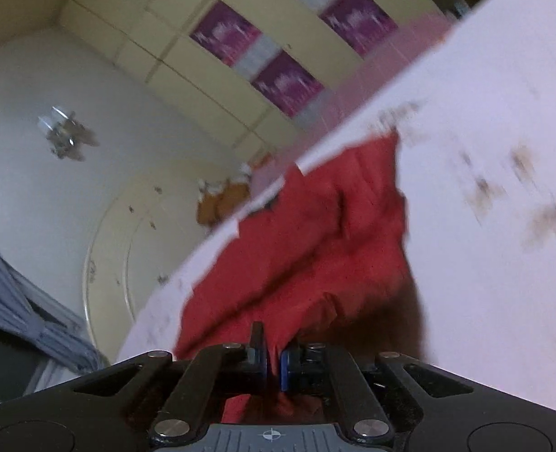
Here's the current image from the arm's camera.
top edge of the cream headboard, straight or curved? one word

Curved

The point at 508,359 to the ceiling light fitting at 65,139, how far in meters? Number only.

2.18

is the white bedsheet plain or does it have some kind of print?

It has a scattered print of small, faded floral-looking motifs.

Looking at this photo, is the ceiling light fitting at 65,139 or the point at 293,38 farther from where the picture was taken?

point at 293,38

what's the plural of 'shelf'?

The plural of 'shelf' is 'shelves'.

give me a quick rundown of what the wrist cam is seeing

It's a tilted view of a bedroom, with a red garment laid out on a pale printed bedsheet. The dark gripper is at the bottom edge, close to the near end of the garment. A brown soft toy, a cream headboard and cream panels with purple sections are in the background.

